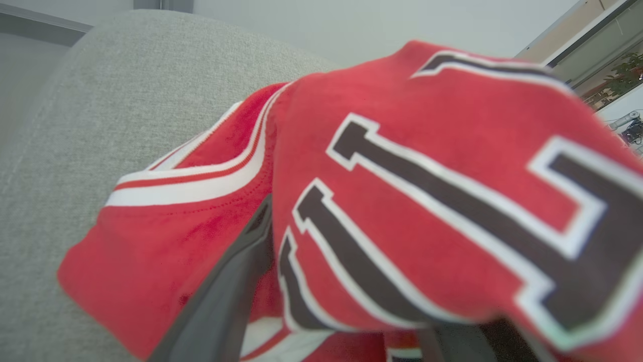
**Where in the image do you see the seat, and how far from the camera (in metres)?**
(100, 100), 0.155m

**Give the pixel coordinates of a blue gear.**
Not in frame.

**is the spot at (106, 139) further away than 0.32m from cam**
No.

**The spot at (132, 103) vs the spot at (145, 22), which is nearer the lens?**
The spot at (132, 103).

